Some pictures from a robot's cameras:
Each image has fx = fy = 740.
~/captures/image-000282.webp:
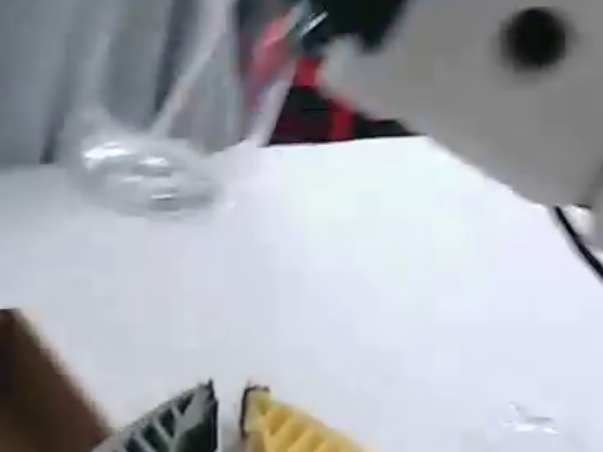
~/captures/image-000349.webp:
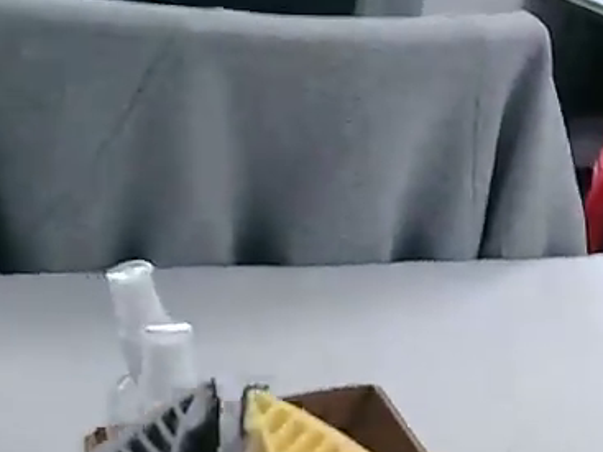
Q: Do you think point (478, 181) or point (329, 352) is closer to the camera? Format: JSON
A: {"answer": "point (329, 352)"}
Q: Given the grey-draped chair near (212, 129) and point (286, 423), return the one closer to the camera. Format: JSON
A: {"answer": "point (286, 423)"}
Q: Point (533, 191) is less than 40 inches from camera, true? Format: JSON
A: {"answer": true}
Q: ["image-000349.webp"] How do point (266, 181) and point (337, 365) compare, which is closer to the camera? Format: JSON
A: {"answer": "point (337, 365)"}
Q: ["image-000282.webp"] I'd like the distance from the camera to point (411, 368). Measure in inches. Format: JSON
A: {"answer_in": 16.9}
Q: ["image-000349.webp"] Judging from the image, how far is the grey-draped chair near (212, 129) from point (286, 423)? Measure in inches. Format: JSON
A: {"answer_in": 19.5}
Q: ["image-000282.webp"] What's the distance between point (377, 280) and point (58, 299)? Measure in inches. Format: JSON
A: {"answer_in": 8.0}
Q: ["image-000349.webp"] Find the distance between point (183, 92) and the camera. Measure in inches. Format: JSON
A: {"answer_in": 22.6}
